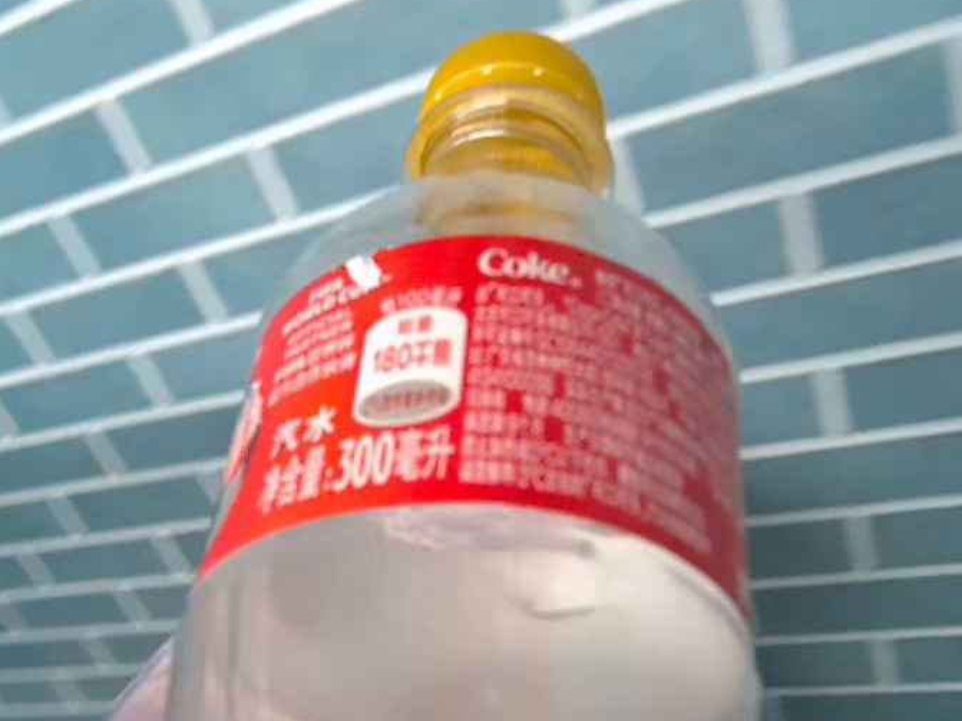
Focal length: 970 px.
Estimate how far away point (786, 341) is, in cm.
42.7
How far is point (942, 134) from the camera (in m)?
0.36
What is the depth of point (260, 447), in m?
0.11
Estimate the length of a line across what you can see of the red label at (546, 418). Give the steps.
True size ~ 5.5 cm
Opposite edges: (249, 393), (736, 434)
Size in pixels = sqrt((736 - 249)**2 + (434 - 393)**2) = 489 px
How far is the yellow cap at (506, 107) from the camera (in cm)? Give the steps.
True size ~ 2.8 cm
Opposite edges: (423, 101), (604, 115)
Size in pixels = sqrt((604 - 423)**2 + (115 - 101)**2) = 182 px
Depth = focal length * true size / size in pixels = 970 * 2.8 / 182 = 14.9 cm
